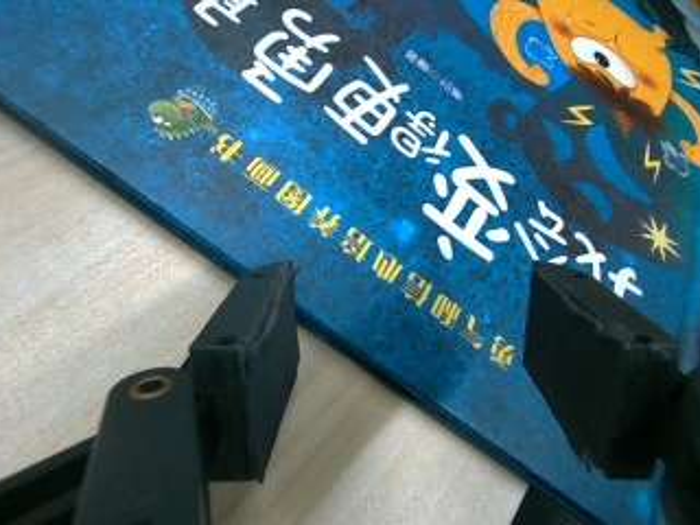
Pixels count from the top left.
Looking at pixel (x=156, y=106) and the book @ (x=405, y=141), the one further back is the book @ (x=405, y=141).
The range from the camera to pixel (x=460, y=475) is 132 mm.
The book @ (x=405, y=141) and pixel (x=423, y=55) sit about 48 mm from each other.
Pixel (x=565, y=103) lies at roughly 217 mm from the camera.
